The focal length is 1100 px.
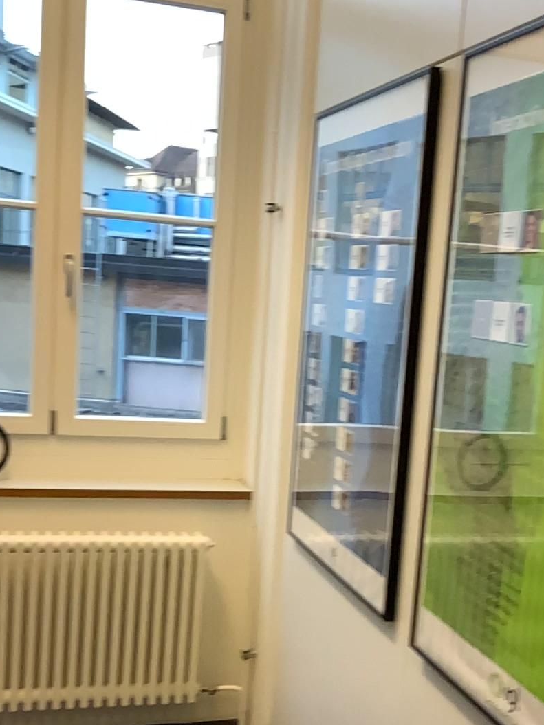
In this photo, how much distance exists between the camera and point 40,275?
12.7 feet

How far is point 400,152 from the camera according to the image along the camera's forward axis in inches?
108

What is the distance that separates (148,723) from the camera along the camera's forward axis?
3.88 m

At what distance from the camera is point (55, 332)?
154 inches

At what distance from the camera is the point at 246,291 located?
3.93 meters

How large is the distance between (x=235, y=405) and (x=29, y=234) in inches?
36.2

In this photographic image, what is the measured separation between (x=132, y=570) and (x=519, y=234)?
2.16 metres

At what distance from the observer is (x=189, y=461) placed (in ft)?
13.2

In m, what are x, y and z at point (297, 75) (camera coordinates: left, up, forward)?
(-0.08, 0.90, 3.52)

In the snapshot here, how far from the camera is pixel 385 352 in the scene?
2.77 meters

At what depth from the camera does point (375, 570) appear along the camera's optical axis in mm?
2770

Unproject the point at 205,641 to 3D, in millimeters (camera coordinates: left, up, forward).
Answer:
(240, -996, 3880)

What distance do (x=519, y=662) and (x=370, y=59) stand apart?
177 centimetres

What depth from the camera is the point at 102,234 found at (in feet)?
13.0

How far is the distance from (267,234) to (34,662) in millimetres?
1658

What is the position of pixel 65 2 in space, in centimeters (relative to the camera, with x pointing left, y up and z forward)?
(68, 120, 383)
